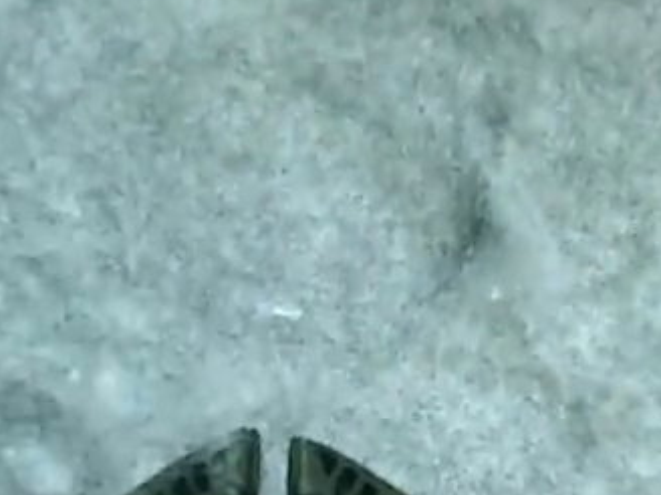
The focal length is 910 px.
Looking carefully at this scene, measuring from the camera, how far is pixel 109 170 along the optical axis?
0.492 ft

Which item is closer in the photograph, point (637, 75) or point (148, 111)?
point (148, 111)

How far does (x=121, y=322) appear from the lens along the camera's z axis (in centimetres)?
14.3

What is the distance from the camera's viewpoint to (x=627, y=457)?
0.507ft

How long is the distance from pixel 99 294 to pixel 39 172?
0.074 ft

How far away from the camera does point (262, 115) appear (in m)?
0.158

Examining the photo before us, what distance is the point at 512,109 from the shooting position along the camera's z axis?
0.554ft

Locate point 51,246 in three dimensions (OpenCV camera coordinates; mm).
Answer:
(-44, 0, 145)

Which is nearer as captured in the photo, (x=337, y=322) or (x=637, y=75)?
(x=337, y=322)

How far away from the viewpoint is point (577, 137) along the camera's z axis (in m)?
0.170

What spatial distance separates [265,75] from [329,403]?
0.058 meters

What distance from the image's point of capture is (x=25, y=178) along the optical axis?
0.147 m

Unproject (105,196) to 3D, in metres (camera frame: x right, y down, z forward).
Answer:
(-0.037, -0.008, 0.149)

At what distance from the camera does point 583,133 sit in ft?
0.559

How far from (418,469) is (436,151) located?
0.056 m

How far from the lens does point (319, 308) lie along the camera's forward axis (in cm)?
15.1

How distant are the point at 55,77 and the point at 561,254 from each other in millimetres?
92

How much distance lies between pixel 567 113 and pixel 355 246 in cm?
5.0

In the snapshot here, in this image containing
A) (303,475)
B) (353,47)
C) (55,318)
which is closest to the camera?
(303,475)

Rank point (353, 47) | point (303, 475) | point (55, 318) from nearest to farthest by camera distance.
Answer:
1. point (303, 475)
2. point (55, 318)
3. point (353, 47)

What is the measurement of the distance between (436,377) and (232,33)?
0.070 metres

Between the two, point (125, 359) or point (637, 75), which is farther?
point (637, 75)

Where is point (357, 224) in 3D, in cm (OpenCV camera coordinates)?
(0.5, -0.4, 15.7)
